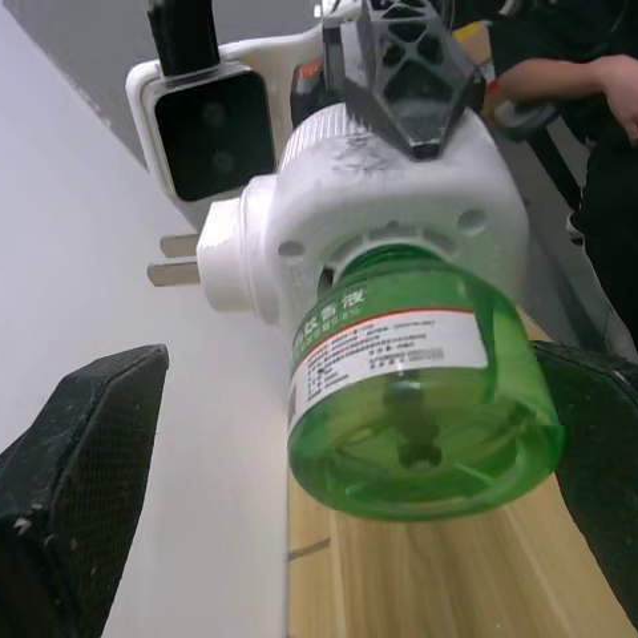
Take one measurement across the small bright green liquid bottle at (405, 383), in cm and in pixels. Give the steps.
Real size ≈ 3.7 cm
Opposite edges: (291, 383), (544, 383)
Size in the image = 544 - 291 = 253 px
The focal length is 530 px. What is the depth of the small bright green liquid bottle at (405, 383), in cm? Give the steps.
Depth = focal length * real size / size in the image = 530 * 3.7 / 253 = 7.8 cm
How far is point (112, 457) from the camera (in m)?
0.07
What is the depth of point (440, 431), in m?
0.07
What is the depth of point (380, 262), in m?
0.10
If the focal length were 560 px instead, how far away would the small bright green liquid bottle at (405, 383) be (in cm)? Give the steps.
Depth = focal length * real size / size in the image = 560 * 3.7 / 253 = 8.2 cm
